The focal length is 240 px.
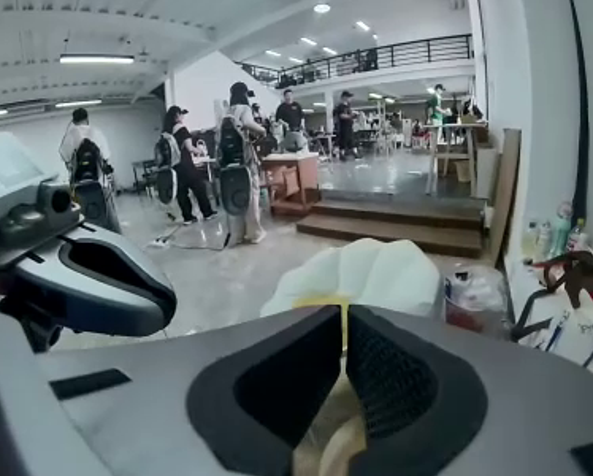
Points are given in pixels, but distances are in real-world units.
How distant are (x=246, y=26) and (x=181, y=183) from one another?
234.6cm

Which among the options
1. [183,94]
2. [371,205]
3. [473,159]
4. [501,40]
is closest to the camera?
[501,40]

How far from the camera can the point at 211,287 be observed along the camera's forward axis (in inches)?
74.41

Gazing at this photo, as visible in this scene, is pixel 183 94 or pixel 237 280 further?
pixel 183 94

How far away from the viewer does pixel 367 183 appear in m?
3.11

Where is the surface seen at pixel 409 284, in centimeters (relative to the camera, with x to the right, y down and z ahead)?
(44.0, 19.9, 89.3)

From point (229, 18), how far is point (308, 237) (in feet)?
11.14

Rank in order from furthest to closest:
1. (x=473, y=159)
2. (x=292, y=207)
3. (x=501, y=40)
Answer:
1. (x=292, y=207)
2. (x=473, y=159)
3. (x=501, y=40)

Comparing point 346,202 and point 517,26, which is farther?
point 346,202

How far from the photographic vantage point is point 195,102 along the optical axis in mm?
4574

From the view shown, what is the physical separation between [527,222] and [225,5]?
399.0 centimetres

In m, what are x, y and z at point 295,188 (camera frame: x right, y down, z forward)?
(-0.018, -0.586, 2.816)

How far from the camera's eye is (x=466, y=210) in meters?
1.91

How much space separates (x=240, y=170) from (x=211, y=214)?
161.8 centimetres

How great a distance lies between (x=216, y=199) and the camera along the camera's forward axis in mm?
3963

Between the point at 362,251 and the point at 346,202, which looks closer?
the point at 362,251

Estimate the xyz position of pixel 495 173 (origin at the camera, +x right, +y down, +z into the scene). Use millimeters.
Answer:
(1783, -521, 1651)

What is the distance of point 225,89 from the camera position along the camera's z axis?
188.46 inches

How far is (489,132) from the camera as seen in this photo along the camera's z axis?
2.21 metres

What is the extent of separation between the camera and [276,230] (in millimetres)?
2738

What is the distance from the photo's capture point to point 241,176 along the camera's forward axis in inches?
82.18

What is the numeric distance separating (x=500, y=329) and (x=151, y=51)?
5.83 m

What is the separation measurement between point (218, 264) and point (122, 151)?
15.593ft
